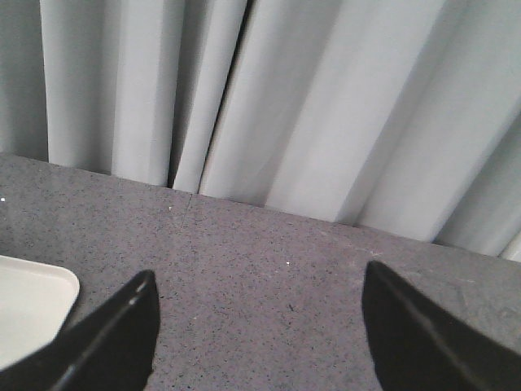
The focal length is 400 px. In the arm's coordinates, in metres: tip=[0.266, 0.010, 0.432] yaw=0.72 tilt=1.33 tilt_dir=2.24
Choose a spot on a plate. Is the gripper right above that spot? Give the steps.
Plate: pixel (28, 301)
Where the gripper would land: below the picture
Error right in the picture: about -0.204 m
Error up in the picture: about 0.211 m
Picture right, in the arm's axes = (cos(yaw), sin(yaw)) = (cos(0.72), sin(0.72)) = (0.752, 0.659)
Picture up, in the arm's axes = (-sin(yaw), cos(yaw)) = (-0.659, 0.752)
Move = error right * picture right + error up * picture up = -0.204 * (0.752, 0.659) + 0.211 * (-0.659, 0.752) = (-0.292, 0.024) m
Goal = tip + move = (0.266, 0.010) + (-0.292, 0.024) = (-0.026, 0.034) m
Length of the move = sqrt((-0.292)^2 + 0.024^2) = 0.293 m
Lined up (within 0.02 m)? 0.293 >= 0.02, so no
